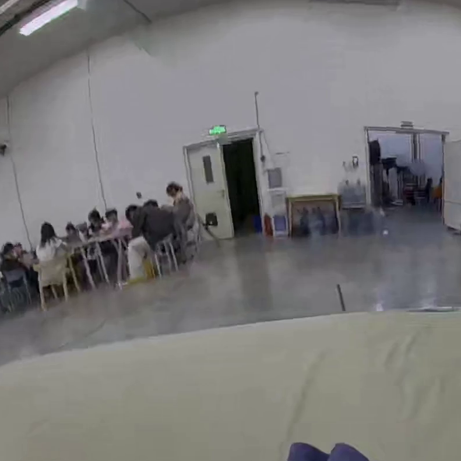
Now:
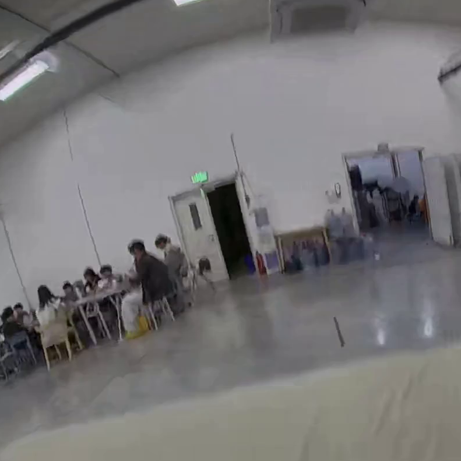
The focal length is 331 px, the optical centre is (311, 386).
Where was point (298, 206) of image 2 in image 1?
[313, 171]
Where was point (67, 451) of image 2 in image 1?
[56, 374]
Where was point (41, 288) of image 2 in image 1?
[44, 226]
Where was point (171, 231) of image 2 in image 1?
[182, 180]
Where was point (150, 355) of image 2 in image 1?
[147, 302]
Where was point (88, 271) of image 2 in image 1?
[93, 213]
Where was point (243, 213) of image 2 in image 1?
[257, 171]
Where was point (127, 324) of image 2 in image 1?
[132, 268]
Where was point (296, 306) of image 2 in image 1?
[299, 271]
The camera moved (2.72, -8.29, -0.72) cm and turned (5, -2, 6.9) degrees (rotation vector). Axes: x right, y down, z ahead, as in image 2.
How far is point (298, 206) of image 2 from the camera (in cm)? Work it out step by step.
Match in image 1: (313, 171)
Lens distortion: too large to triangulate
Estimated depth ≈ 596.9 cm
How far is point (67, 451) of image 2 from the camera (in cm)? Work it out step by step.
Match in image 1: (56, 374)
Lens distortion: too large to triangulate
Estimated depth ≈ 87.5 cm
